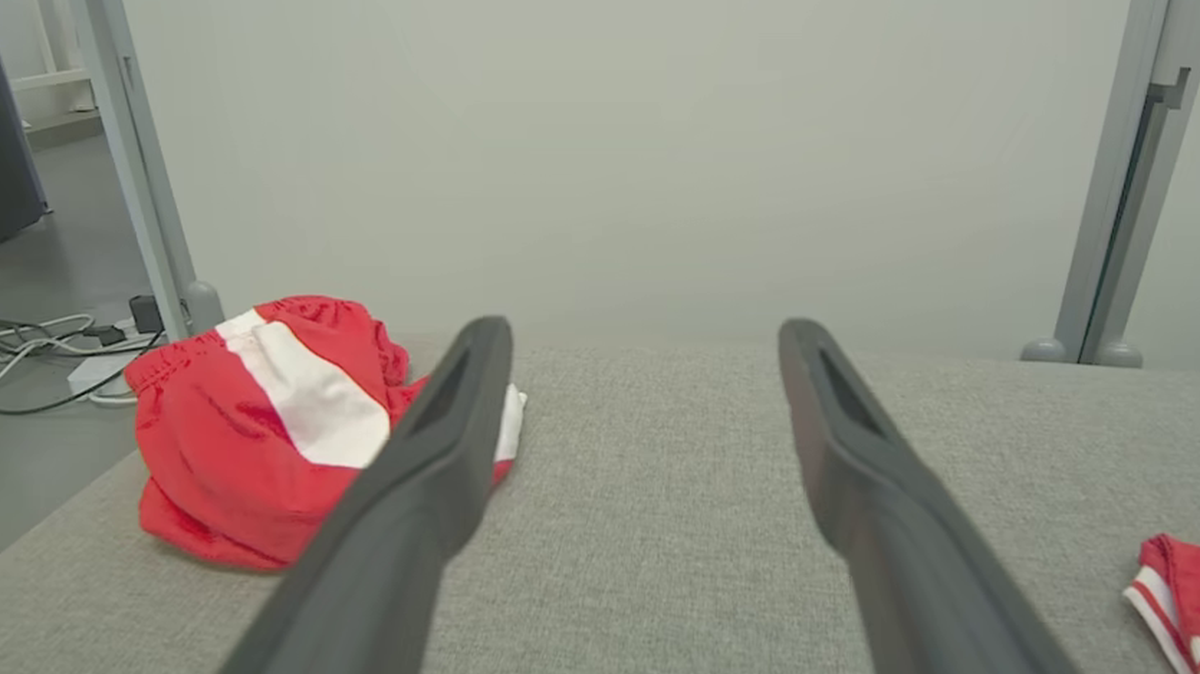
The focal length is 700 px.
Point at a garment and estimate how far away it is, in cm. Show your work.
Position in the image: (273, 400)
Edges: (156, 535), (338, 299)
Apparent size = sqrt((338 - 156)^2 + (535 - 299)^2) = 298 px
Real size: about 13.5 cm
Depth = focal length * real size / apparent size = 700 * 13.5 / 298 = 31.7 cm
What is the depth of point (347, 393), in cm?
31.3
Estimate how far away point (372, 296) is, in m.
0.814
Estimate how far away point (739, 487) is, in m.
0.308
